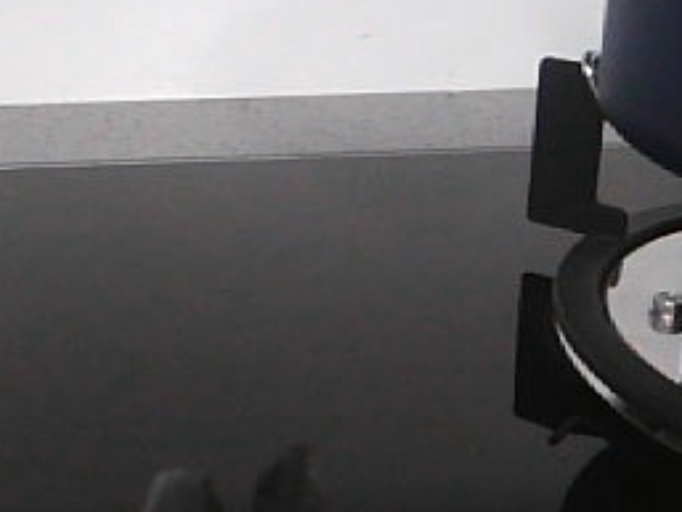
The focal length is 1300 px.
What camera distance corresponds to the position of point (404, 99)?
1.804 ft

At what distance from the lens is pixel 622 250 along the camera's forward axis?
1.207 ft

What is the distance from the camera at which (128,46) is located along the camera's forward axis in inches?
21.14

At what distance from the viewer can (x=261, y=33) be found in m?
0.55

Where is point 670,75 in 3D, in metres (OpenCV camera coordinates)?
(0.068, -0.038, 0.276)

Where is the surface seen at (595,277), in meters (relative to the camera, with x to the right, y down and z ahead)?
(0.067, 0.005, 0.356)

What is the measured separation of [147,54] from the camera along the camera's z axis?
54.0 centimetres

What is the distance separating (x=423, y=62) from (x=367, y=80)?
0.083 feet

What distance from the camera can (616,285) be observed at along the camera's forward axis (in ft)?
1.16

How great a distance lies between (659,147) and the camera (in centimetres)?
28.4

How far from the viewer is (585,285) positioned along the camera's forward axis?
352 millimetres

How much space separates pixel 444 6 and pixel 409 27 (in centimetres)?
1.7

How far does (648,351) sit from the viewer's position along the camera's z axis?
0.33 metres

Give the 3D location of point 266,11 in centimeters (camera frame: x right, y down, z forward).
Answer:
(-3.1, -10.2, 54.3)

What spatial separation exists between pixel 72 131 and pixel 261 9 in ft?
0.32
